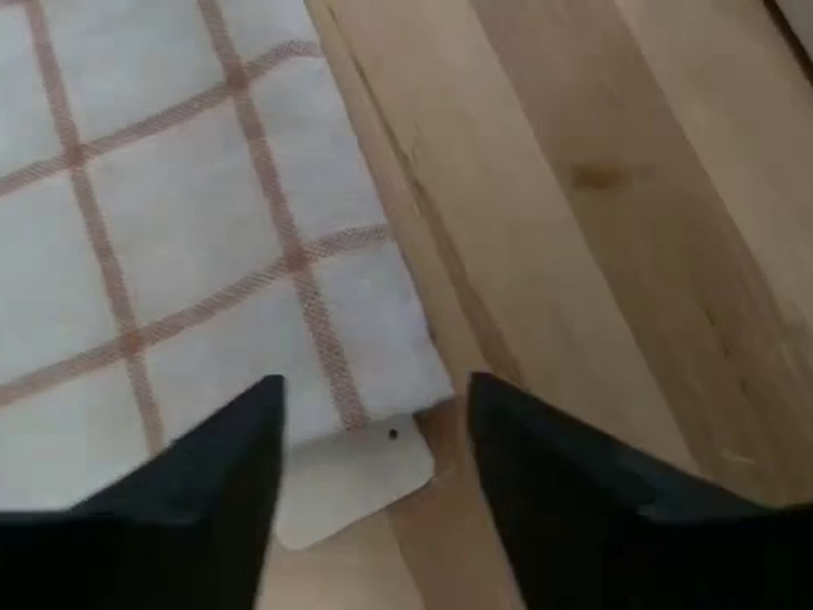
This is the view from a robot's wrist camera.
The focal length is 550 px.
### Are my fingertips within 4 inches of the small white tag seen at x=356, y=492?
Yep

